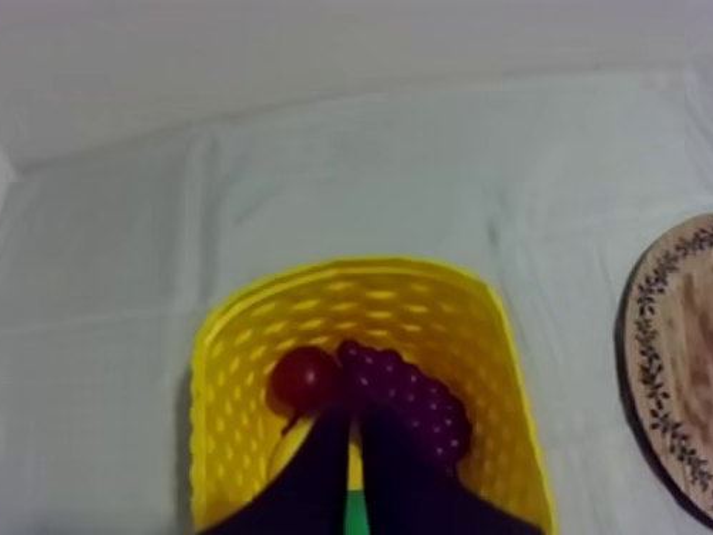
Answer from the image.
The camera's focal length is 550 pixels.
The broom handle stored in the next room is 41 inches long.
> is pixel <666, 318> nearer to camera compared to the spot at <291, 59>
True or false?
true
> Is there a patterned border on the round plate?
Yes, a dark leafy one.
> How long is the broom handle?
The broom handle is 41 inches long.
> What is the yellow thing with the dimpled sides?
A plastic basket
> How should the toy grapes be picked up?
Grip the bunch gently around its middle and lift it straight up, clear of the basket's sides.
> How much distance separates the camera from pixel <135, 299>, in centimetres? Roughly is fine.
47 centimetres
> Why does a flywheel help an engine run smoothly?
It stores rotational energy and evens out changes in speed between power strokes.
